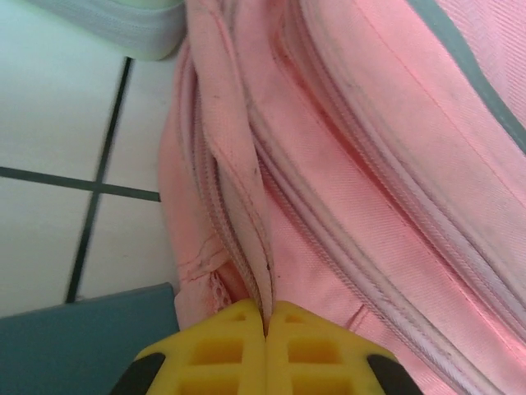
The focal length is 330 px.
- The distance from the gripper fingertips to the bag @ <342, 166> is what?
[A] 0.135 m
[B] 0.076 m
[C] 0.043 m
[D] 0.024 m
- B
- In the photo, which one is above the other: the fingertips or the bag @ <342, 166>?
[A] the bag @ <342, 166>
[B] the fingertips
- A
